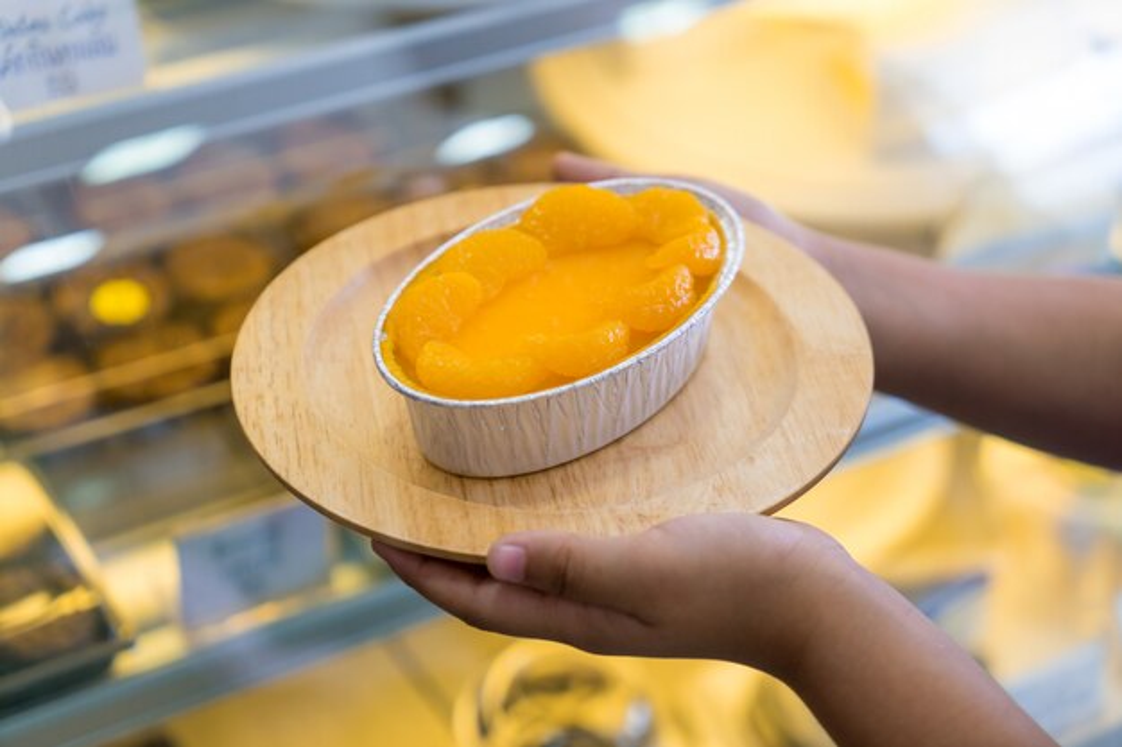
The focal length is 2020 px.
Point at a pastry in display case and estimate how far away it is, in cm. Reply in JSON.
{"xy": [112, 298], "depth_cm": 99.2}
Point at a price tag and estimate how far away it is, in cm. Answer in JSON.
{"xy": [250, 563], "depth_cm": 95.6}
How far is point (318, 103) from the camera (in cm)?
100.8
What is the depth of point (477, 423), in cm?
78.2
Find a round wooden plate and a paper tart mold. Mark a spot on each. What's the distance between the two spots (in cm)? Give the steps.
Round wooden plate: pixel (624, 486), depth ≈ 80.5 cm
Paper tart mold: pixel (578, 400), depth ≈ 79.0 cm
Gap across the image ≈ 3.9 cm
Depth gap = 80.5 - 79.0 = 1.5 cm
Total distance = sqrt(gap across the image^2 + depth gap^2) = sqrt(3.9^2 + 1.5^2) = 4.2 cm
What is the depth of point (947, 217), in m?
1.129
